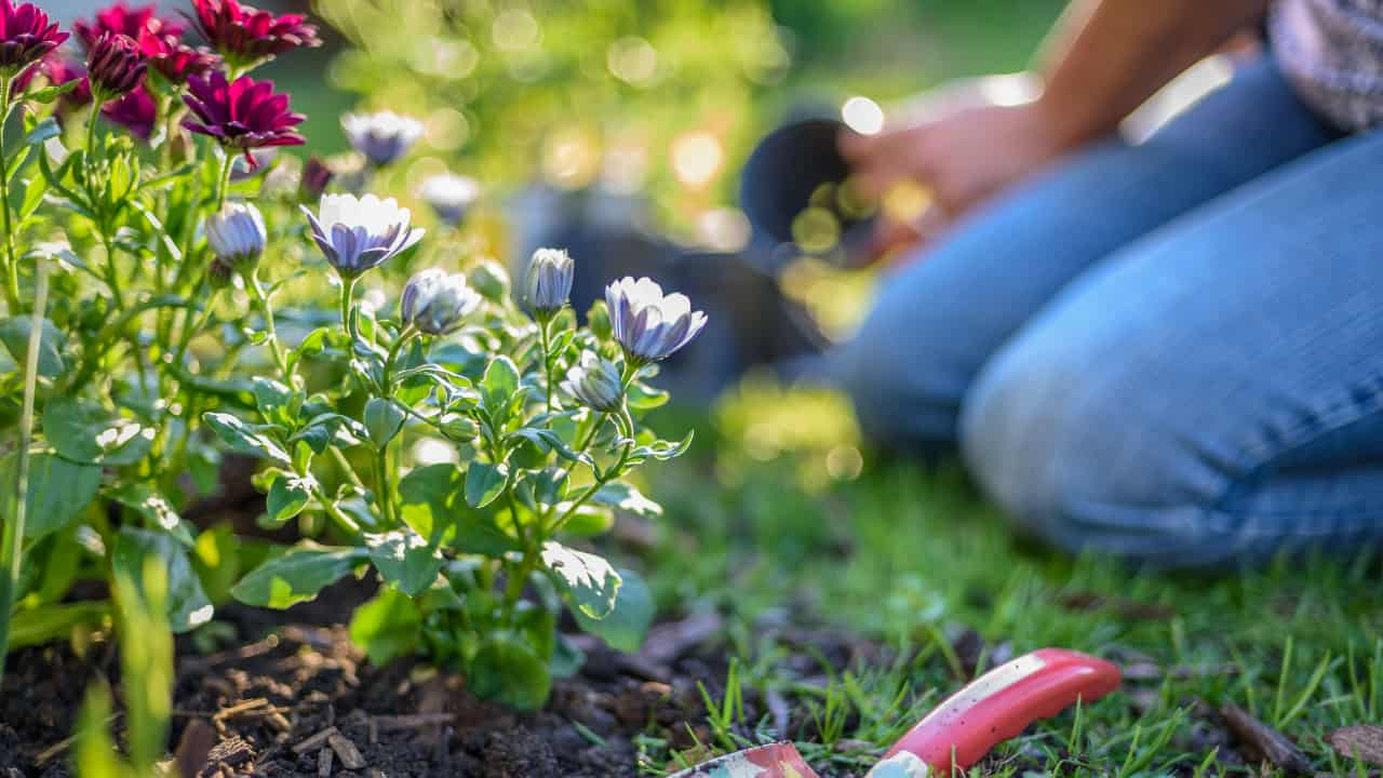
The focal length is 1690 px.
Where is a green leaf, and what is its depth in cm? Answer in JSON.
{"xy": [296, 575], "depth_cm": 72.0}
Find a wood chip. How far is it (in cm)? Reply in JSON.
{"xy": [1264, 741], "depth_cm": 75.0}
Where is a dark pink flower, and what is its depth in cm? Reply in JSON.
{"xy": [241, 112], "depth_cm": 66.1}
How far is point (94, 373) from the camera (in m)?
0.750
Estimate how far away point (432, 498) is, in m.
0.711
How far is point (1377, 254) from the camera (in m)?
0.909
